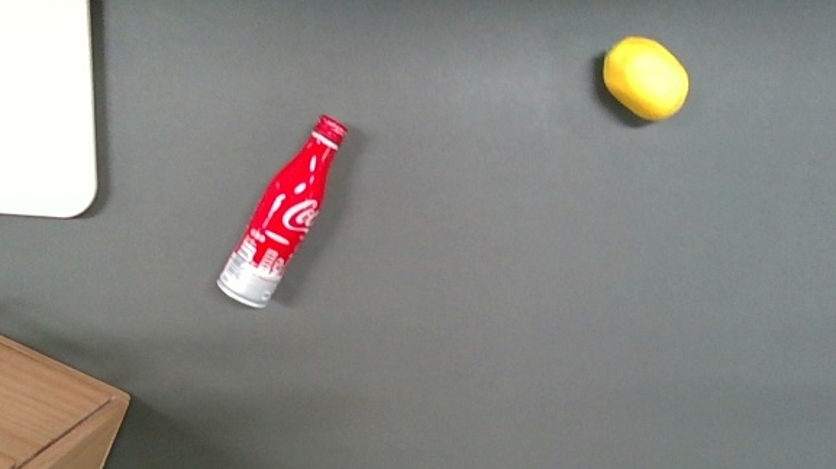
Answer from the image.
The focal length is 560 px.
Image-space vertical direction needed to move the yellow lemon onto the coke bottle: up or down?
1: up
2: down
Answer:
2: down
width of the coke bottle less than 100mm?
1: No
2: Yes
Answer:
2: Yes
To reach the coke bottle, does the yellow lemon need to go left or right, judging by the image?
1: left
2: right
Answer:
1: left
